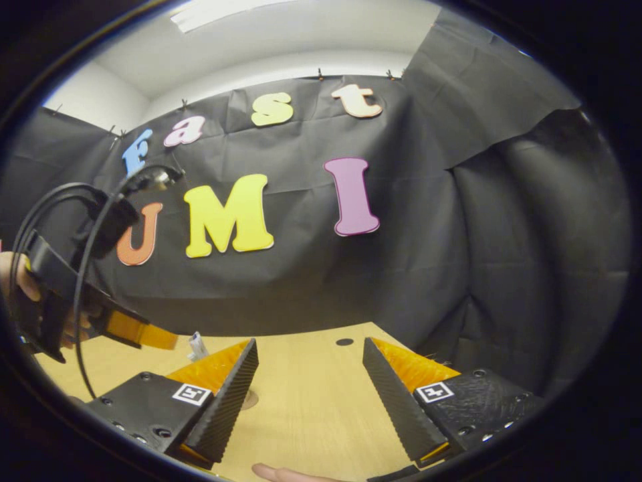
closer to camera: pixel (x=386, y=233) or pixel (x=309, y=111)? Tell me briefly.
Pixel (x=386, y=233) is nearer.
Estimate depth: pixel (x=295, y=94). Tell me briefly.
I'd estimate 33.8 inches.
i need the depth for pixel (x=449, y=163)
Tell me briefly.
It's 26.5 inches away.
How far off is pixel (x=441, y=308) from pixel (x=449, y=163)? Tell me briefly.
Just about 24.2 inches.
What depth would a depth sensor at the camera report for pixel (x=309, y=201)? Tell me briefly.
I'd estimate 29.0 inches.
Which is at less depth: pixel (x=476, y=157) or pixel (x=441, y=308)? Tell me briefly.
Pixel (x=476, y=157).
what is distance between pixel (x=476, y=157) and pixel (x=309, y=201)
Tell me briefly.
About 25.0 inches, straight-line.
